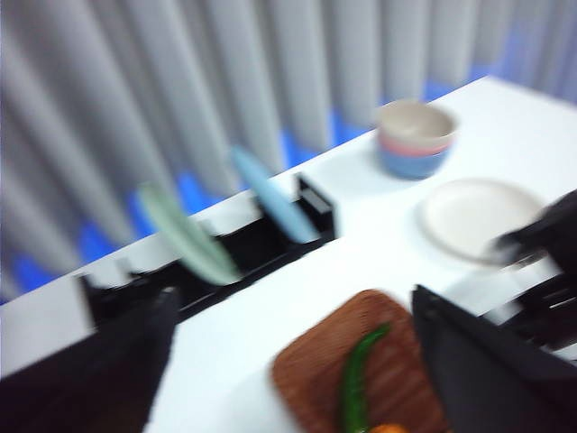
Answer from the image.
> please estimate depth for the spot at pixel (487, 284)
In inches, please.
Roughly 24.5 inches.
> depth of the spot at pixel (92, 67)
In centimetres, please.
Roughly 60.8 centimetres from the viewpoint.
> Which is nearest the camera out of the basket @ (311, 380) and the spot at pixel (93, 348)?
The spot at pixel (93, 348).
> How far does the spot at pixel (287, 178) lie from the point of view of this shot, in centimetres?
The spot at pixel (287, 178) sits about 88.3 centimetres away.
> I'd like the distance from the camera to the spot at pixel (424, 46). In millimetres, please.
Approximately 897 millimetres.
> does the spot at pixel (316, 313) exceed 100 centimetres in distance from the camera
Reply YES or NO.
NO
